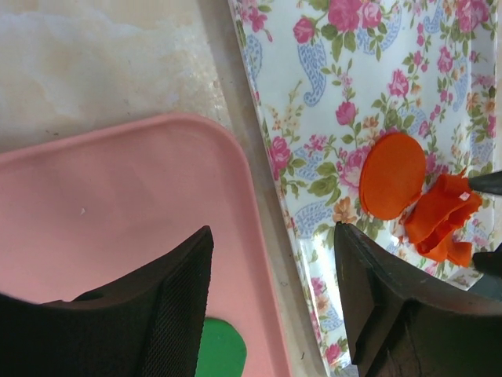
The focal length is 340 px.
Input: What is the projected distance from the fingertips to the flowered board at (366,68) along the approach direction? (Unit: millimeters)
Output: Close to 109 mm.
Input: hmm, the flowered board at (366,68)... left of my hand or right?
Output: Easy: right.
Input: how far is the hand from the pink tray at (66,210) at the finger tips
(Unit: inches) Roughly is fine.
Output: That's about 3 in.
